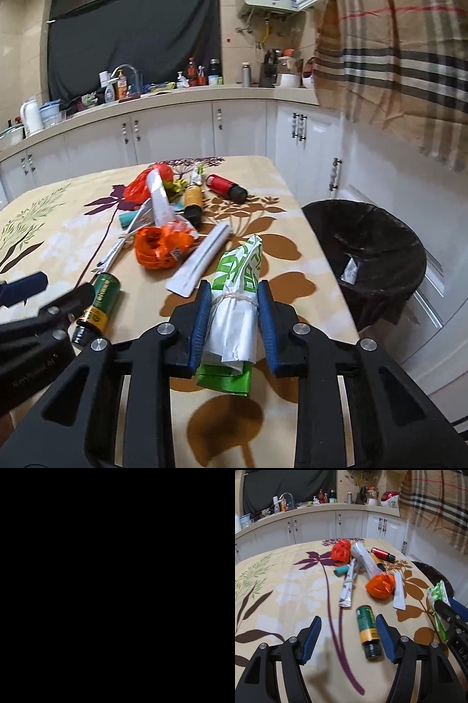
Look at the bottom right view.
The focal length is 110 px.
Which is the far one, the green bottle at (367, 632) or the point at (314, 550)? The point at (314, 550) lies farther out.
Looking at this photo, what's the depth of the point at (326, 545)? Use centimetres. 36.3 centimetres or so.
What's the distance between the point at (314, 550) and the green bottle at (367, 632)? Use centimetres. Looks like 30.5 centimetres.
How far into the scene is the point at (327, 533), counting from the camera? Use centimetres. I'd say 102.6 centimetres.
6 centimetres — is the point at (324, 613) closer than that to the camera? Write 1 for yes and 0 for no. 0
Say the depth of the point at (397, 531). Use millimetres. 698 millimetres, roughly.
